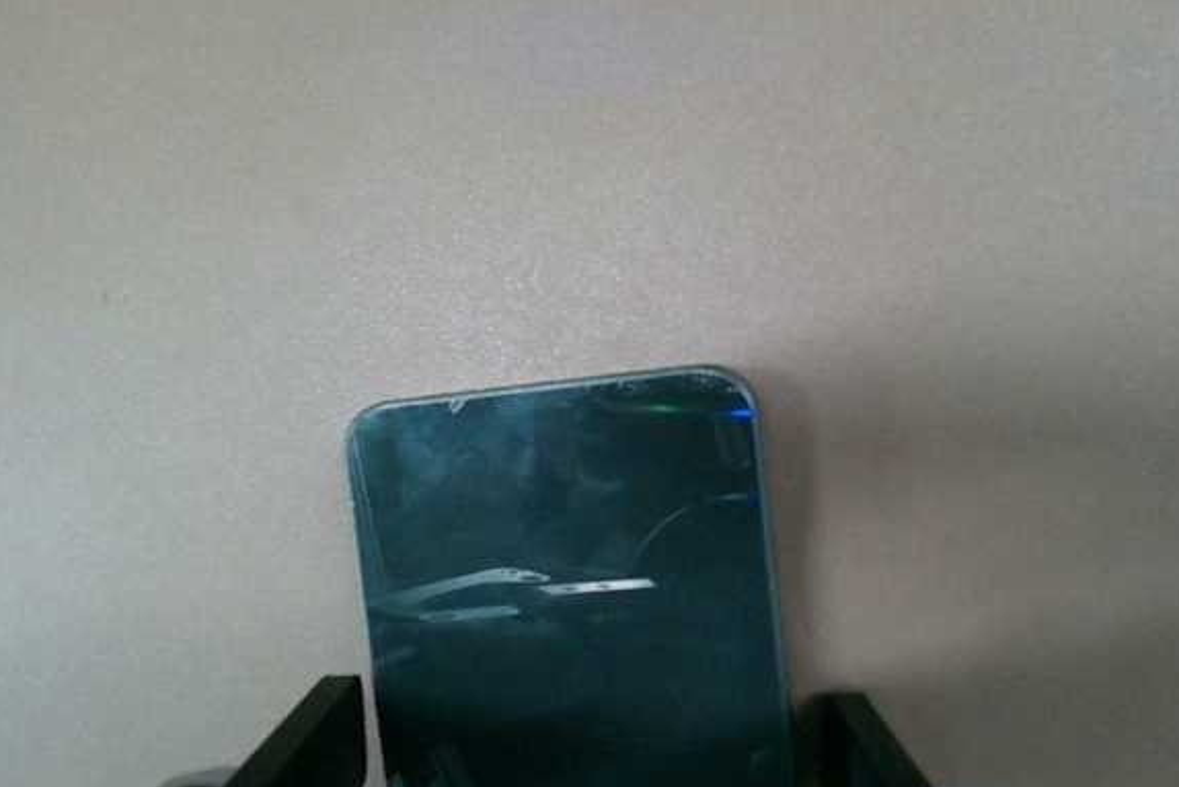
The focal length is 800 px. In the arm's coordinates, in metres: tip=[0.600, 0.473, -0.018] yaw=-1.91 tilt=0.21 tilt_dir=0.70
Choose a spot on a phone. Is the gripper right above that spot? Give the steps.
Phone: pixel (572, 623)
Spot straight below the gripper: (601, 701)
Offset right in the picture ≈ 0.002 m
Offset up in the picture ≈ 0.024 m
Picture right, in the arm's axes = (cos(yaw), sin(yaw)) = (cos(-1.91), sin(-1.91)) = (-0.333, -0.943)
Picture up, in the arm's axes = (-sin(yaw), cos(yaw)) = (0.943, -0.333)
Move = offset right × picture right + offset up × picture up = 0.002 × (-0.333, -0.943) + 0.024 × (0.943, -0.333) = (0.022, -0.010) m
Goal = tip + move = (0.600, 0.473) + (0.022, -0.010) = (0.622, 0.463) m
Length of the move = √(0.022² + (-0.010)²) = 0.024 m
Lined up (within 0.02 m)? 0.024 ≥ 0.02, so no
